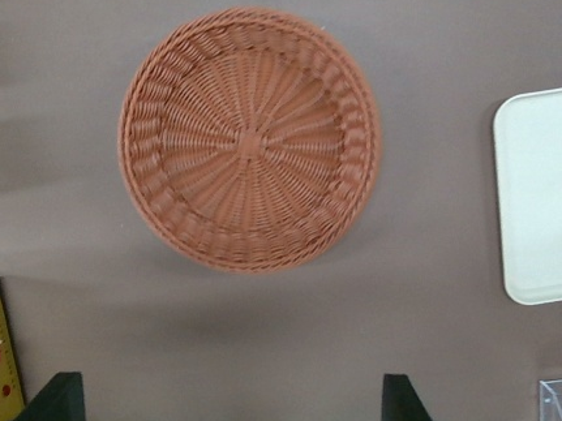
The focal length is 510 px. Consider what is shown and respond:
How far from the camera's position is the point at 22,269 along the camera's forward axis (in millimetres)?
648

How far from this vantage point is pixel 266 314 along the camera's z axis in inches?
25.98

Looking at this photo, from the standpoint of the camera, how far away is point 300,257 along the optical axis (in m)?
0.59

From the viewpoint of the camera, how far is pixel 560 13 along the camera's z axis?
1.945ft

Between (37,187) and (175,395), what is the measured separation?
32.9cm

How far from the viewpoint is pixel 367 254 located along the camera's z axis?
64.5cm

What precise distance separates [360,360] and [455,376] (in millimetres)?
131

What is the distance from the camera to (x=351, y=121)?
582mm

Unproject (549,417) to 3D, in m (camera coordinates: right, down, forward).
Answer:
(0.364, 0.281, 0.681)

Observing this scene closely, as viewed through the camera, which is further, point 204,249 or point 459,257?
point 459,257

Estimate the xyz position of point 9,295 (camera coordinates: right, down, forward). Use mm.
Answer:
(-356, 111, 654)

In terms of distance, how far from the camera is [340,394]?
68.0 centimetres

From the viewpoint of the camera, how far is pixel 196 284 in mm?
652

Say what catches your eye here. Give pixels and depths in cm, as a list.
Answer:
- tray [558,200]: 63.0 cm

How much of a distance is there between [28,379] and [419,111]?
622 mm

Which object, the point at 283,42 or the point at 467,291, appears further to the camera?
the point at 467,291

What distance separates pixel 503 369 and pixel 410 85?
39.6cm

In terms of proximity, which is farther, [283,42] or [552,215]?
[552,215]
